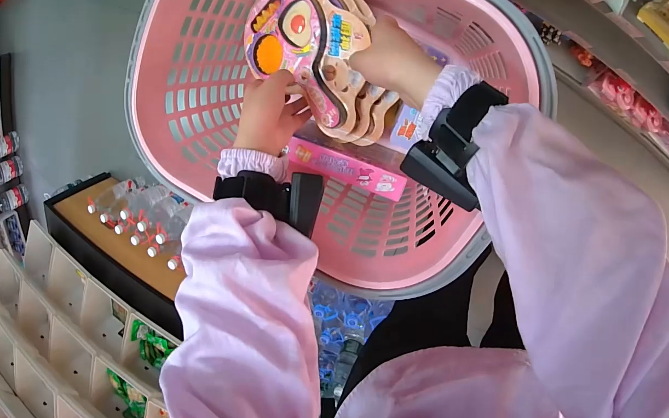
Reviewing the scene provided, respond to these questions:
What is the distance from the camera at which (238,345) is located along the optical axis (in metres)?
0.222

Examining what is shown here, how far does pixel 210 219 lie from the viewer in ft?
0.875

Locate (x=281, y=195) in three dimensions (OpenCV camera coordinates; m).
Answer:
(-0.050, -0.012, 0.322)

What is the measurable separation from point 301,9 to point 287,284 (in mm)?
319

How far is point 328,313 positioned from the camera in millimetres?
1042

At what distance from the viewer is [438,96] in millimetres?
202

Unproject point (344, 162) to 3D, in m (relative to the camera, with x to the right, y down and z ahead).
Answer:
(0.013, -0.059, 0.429)

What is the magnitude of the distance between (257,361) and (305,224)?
5.48 inches

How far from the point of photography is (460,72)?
20.3 cm

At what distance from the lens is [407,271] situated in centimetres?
32.2

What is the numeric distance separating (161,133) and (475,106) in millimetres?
348

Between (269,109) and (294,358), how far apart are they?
9.10 inches

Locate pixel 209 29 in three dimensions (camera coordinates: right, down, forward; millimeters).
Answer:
(-167, -227, 369)

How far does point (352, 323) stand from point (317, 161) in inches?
27.14

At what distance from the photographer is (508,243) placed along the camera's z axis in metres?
0.159

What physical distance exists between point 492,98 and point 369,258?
0.739 feet

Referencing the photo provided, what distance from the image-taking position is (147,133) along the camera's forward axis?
344mm

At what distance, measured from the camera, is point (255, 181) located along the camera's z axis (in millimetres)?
297
